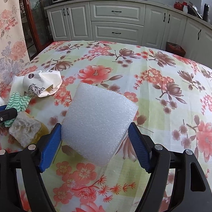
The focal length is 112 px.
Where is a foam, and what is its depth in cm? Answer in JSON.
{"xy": [99, 127], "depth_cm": 10.1}
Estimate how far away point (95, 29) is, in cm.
143.9
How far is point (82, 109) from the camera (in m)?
0.108
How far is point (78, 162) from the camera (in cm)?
14.0
